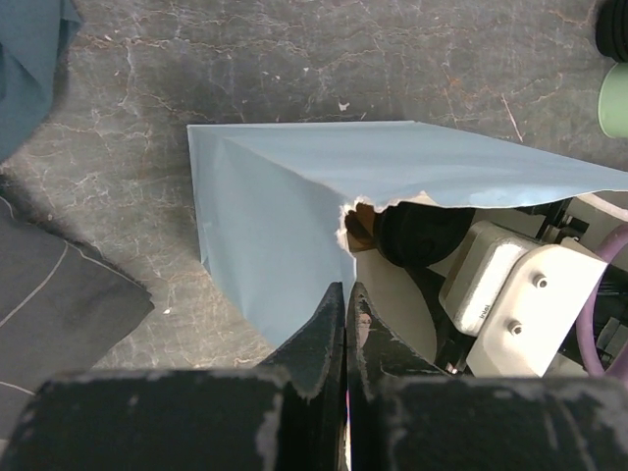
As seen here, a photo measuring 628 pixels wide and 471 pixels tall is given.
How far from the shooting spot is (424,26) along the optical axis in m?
0.396

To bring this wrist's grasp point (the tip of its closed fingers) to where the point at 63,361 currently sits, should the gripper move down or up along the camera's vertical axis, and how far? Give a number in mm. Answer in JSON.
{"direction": "down", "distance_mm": 66}

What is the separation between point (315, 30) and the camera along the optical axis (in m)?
0.350

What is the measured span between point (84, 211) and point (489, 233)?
0.887 feet

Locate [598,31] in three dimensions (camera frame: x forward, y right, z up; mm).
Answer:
(509, 363, 261)

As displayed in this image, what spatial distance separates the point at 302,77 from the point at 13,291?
251 millimetres

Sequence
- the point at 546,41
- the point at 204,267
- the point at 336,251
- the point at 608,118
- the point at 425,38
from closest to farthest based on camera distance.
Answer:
the point at 336,251
the point at 204,267
the point at 425,38
the point at 546,41
the point at 608,118

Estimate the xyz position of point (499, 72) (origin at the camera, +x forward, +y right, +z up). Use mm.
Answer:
(453, 206, 182)

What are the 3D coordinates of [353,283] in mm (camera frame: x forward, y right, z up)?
(130, 12, -15)

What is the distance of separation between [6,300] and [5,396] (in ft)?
0.240

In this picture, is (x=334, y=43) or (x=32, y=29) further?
(x=334, y=43)

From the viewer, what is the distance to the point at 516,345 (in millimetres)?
152

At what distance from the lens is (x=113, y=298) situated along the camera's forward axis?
30.9cm

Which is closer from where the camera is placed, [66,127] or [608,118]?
[66,127]

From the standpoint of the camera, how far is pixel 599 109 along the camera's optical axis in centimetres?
55.3

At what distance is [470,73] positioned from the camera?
434mm

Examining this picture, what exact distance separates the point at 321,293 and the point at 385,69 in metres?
0.299

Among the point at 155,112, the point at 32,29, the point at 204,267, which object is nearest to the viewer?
the point at 32,29

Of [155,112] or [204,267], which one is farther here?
[204,267]

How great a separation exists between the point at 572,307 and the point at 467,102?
1.134 ft

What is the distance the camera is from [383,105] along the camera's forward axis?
39.5cm

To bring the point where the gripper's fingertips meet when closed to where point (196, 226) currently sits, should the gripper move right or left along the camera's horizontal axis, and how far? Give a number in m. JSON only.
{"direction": "left", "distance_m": 0.102}

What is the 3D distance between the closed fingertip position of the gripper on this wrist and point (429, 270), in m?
0.102

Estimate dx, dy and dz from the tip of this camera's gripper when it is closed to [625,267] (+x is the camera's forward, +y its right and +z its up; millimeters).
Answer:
(39, 136, 4)

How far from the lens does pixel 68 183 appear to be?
299 mm

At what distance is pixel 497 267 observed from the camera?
0.489 feet

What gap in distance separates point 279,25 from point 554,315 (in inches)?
11.57
